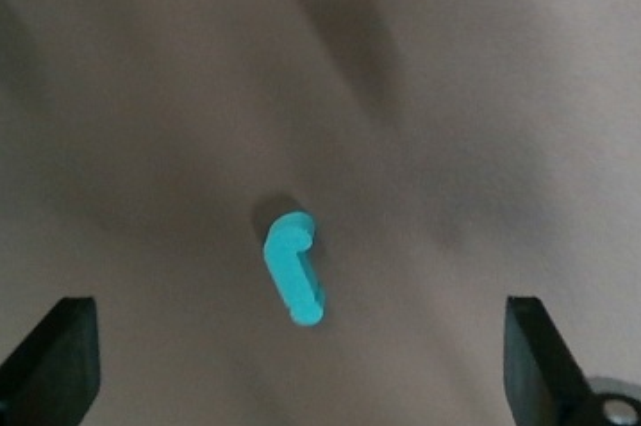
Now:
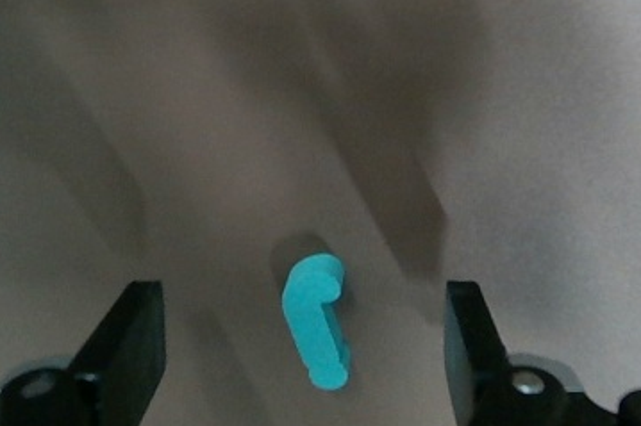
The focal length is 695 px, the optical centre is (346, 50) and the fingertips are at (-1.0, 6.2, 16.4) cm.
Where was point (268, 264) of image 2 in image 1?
[248, 219]
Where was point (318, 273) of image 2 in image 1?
[293, 228]
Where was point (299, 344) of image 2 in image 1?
[279, 287]
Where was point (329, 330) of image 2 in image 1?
[305, 275]
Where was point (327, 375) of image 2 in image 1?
[305, 313]
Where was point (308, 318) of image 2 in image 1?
[286, 265]
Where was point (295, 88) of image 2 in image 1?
[263, 71]
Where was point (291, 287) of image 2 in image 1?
[271, 241]
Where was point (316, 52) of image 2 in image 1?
[280, 39]
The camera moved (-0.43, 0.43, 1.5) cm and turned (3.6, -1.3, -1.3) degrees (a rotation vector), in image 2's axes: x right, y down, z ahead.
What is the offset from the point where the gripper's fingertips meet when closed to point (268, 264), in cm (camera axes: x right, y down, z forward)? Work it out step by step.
Match in image 1: (248, 219)
Lens distortion: small, but the shift is too small to rely on once the turn is undone
Depth ≈ 16.6 cm
Right of the camera = (x − centre x) × depth ÷ focal length = (268 − 346) × 16.6 ÷ 695 = -1.9 cm
Down from the camera = (y − centre y) × depth ÷ focal length = (264 − 50) × 16.6 ÷ 695 = 5.1 cm
From the fingertips = (right, down, depth) − fingertips = (-1.9, 5.1, 16.6) − (-1.0, 6.2, 16.4) = (-0.9, -1.1, 0.2) cm
Would the fingertips close on that exact spot? maybe
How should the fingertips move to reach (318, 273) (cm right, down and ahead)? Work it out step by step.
Match in image 1: (293, 228)
Lens distortion: small
With the camera's turn undone = (293, 228) rotated by (-3.6, 1.3, 1.3) degrees = (303, 274)
Parallax in x = 303 − 318 = -15 px
Pixels from centre = 303 − 346 = -43 px
Depth = (focal length × move right − pixels from centre × move ahead) ÷ parallax = (695 × (-0.43) − (-43) × 1.5) ÷ (-15) = (-298.85 − (-64.5)) ÷ (-15) = -234.35 ÷ (-15) = 15.6 cm
Right of the camera = (x − centre x) × depth ÷ focal length = (318 − 346) × 15.6 ÷ 695 = -0.6 cm
Down from the camera = (y − centre y) × depth ÷ focal length = (273 − 50) × 15.6 ÷ 695 = 5.0 cm
From the fingertips = (right, down, depth) − fingertips = (-0.6, 5.0, 15.6) − (-1.0, 6.2, 16.4) = (0.4, -1.2, -0.8) cm
Would the fingertips close on that exact spot? maybe
